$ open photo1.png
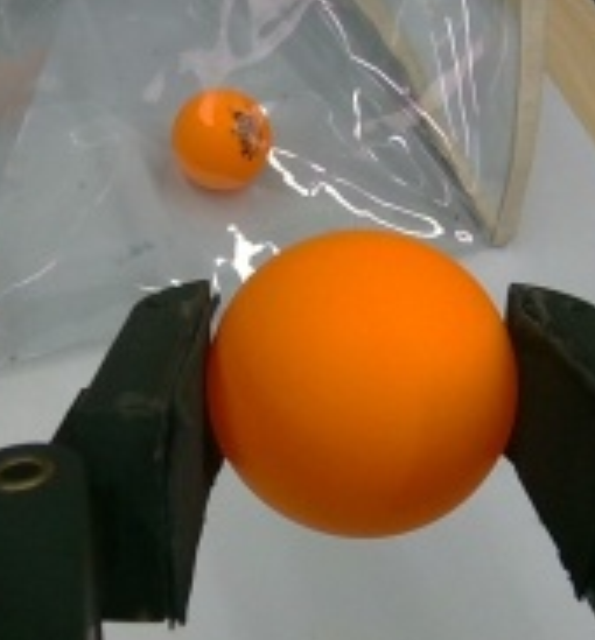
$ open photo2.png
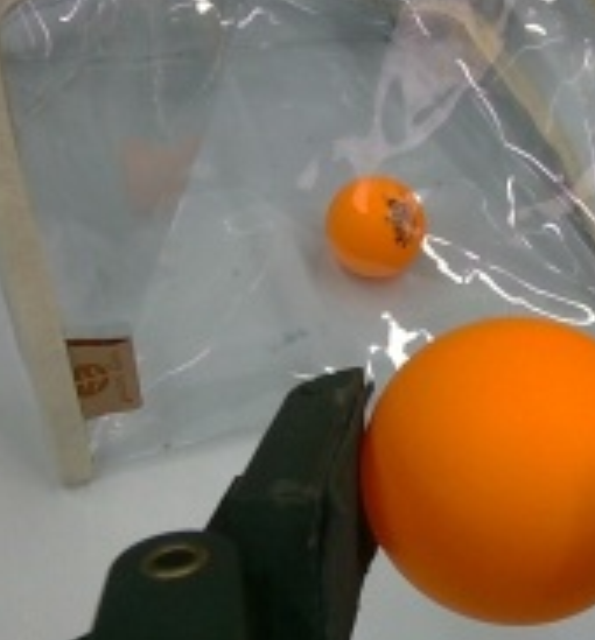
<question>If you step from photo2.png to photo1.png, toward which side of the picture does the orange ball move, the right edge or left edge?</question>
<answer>left edge</answer>
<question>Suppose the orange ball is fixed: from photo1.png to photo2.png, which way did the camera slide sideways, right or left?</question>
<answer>left</answer>
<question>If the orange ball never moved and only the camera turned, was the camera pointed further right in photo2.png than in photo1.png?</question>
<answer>no</answer>
